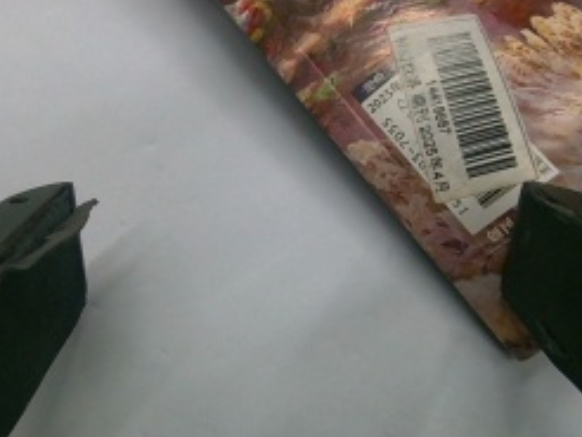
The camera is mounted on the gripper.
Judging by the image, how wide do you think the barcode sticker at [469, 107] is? 26 millimetres.
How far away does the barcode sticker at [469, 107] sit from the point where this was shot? 119 millimetres.
